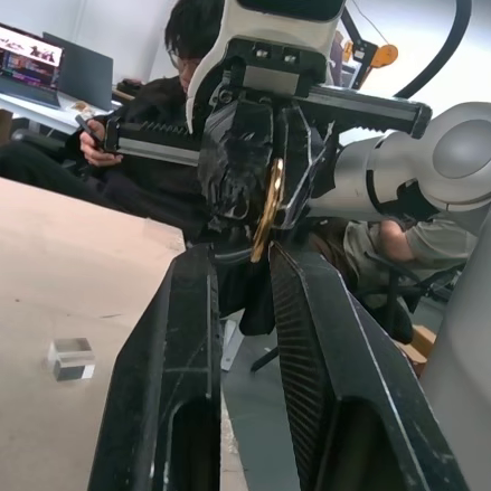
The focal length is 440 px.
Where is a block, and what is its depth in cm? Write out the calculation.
Pixel: (71, 358)
Edges: (48, 360), (94, 358)
Span in the image = √((94 − 48)² + (360 − 358)²) = 46 px
Physical span ≈ 3.4 cm
Distance = focal length × physical span / span in the image = 440 × 3.4 / 46 = 32.5 cm
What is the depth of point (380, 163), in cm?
29.6
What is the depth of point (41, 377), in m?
0.329
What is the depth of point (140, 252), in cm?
60.1
